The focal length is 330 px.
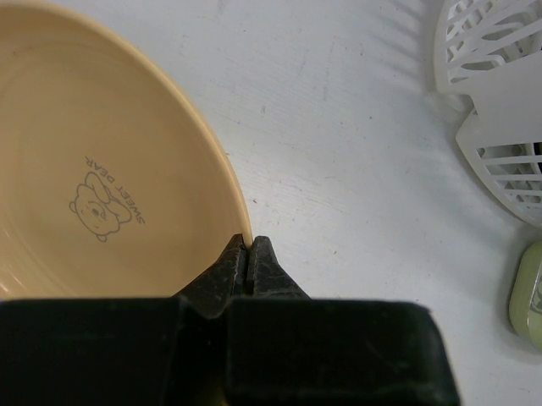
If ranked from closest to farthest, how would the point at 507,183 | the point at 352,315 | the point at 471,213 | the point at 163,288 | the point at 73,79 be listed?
the point at 352,315, the point at 73,79, the point at 163,288, the point at 507,183, the point at 471,213

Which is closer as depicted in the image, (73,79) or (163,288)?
(73,79)

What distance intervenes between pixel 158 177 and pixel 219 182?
0.031 metres

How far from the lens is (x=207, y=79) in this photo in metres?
0.278

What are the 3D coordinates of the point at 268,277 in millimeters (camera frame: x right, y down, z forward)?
(1, 20, 94)

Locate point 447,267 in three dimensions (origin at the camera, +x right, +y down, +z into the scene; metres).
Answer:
(0.203, 0.068, 0.367)

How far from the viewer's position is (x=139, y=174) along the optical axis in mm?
158

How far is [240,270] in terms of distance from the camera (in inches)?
4.04

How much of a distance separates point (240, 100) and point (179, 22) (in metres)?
0.078

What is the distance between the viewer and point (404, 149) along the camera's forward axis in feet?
1.132

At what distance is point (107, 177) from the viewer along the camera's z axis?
0.161 metres

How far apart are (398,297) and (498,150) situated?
17.8 cm

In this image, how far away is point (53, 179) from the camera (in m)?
0.167

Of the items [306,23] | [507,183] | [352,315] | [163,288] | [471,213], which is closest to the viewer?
[352,315]

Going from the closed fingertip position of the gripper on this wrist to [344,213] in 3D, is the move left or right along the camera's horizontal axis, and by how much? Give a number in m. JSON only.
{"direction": "right", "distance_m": 0.082}

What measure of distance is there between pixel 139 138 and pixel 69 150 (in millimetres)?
39

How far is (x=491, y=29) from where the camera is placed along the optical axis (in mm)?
284

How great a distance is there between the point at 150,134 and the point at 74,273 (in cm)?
9.5

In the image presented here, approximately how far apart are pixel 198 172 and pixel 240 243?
4.2 centimetres

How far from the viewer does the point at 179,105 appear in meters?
0.136

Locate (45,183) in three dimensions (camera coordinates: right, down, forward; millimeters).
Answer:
(-112, -11, 169)

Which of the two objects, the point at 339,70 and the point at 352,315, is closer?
the point at 352,315

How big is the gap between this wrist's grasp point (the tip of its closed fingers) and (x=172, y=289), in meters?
0.058

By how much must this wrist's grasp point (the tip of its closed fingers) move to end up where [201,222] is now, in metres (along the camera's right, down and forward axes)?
(-0.025, -0.009, 0.011)

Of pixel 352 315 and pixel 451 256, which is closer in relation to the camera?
pixel 352 315

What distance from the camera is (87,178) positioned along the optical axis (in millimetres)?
163

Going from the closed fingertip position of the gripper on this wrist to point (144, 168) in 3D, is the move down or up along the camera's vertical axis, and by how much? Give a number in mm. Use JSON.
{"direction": "up", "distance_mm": 34}
